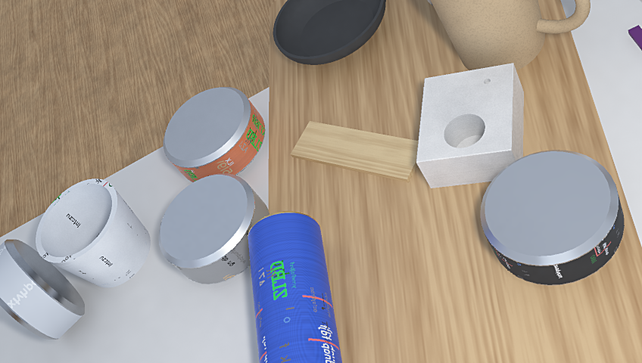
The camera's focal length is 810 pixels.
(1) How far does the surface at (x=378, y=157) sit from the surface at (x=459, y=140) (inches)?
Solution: 2.6 in
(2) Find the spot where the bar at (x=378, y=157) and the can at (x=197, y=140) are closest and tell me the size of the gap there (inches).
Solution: 1.3 in
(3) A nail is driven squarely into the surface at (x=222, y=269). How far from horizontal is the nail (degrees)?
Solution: 0°
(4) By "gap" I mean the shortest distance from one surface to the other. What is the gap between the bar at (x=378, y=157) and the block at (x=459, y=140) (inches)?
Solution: 0.2 in
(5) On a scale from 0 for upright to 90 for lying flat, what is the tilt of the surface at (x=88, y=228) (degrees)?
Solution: 8°
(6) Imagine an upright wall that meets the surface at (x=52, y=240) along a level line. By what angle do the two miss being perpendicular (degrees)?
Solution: 83°
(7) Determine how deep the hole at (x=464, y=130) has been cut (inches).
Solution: 1.0 in
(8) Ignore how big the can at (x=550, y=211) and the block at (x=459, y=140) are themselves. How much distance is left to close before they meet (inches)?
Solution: 0.3 in
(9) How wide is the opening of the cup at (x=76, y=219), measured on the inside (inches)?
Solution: 2.7 in
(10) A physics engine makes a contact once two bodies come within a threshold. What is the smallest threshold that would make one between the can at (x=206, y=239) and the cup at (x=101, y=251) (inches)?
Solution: 1.0 in
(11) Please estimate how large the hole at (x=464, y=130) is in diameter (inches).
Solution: 1.2 in
